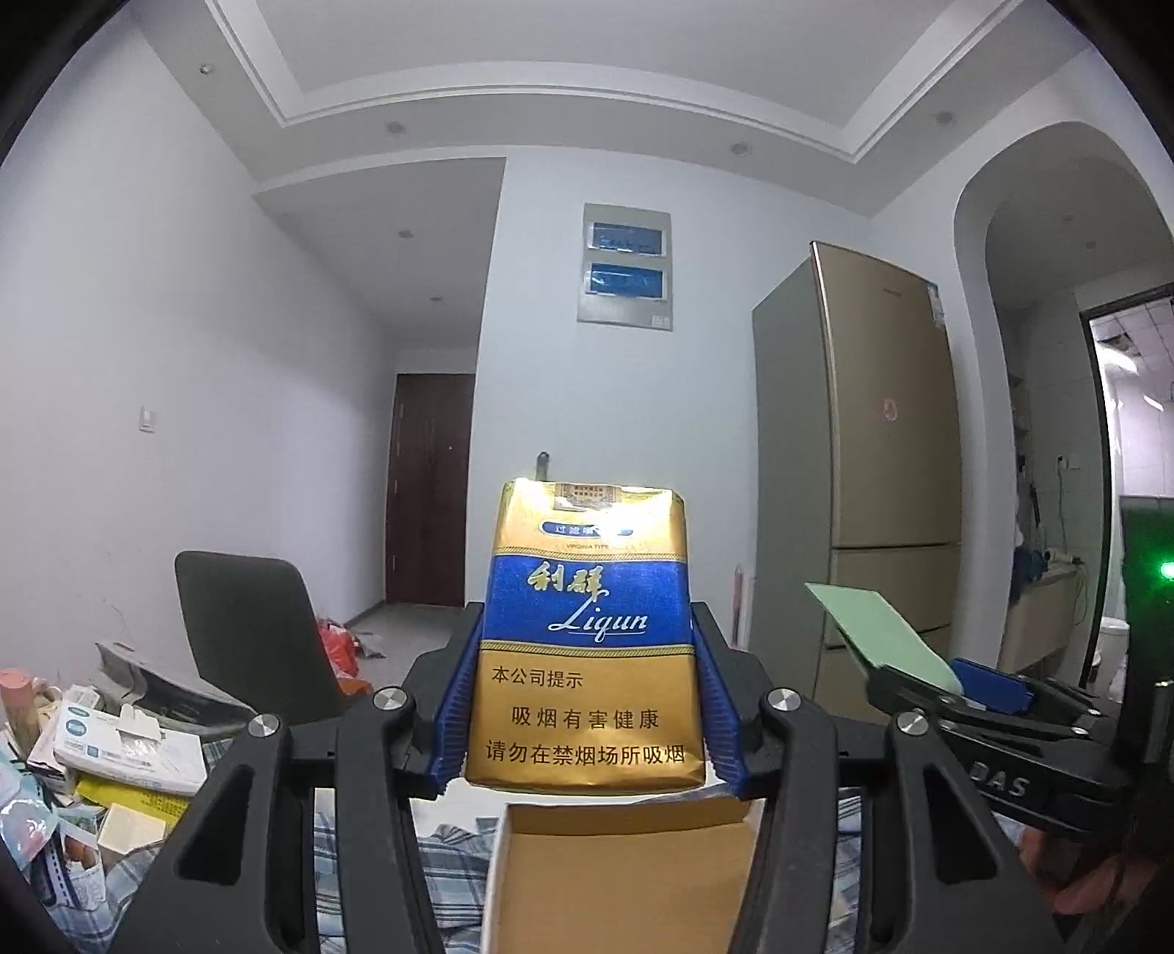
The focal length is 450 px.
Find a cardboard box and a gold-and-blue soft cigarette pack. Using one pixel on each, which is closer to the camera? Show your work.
Cardboard box: pixel (650, 875), depth ≈ 27.0 cm
Gold-and-blue soft cigarette pack: pixel (585, 690), depth ≈ 9.1 cm
Compare the depths: 9.1 < 27.0
Answer: gold-and-blue soft cigarette pack
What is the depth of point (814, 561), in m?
1.058
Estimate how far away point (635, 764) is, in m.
0.082
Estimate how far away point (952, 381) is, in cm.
99.4
